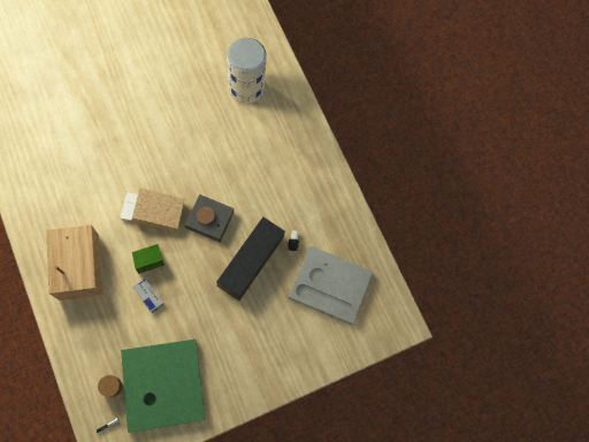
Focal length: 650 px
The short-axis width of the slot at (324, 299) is 2.3 centimeters.
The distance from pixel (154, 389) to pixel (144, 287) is 16.6 centimeters.
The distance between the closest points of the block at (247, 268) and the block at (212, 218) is 4.0 centimeters.
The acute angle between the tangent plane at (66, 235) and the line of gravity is 90 degrees.
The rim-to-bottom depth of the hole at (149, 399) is 1.4 centimeters.
